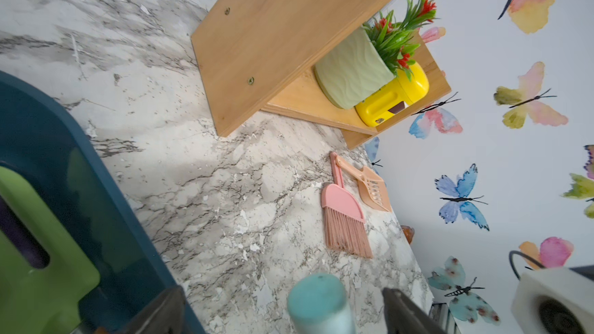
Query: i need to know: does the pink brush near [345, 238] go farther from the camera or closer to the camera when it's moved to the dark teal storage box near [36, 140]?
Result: Closer.
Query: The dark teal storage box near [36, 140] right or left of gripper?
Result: Left.
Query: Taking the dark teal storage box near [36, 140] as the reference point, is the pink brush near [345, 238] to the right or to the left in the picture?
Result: Right.
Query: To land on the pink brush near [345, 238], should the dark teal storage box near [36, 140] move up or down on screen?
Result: Down.
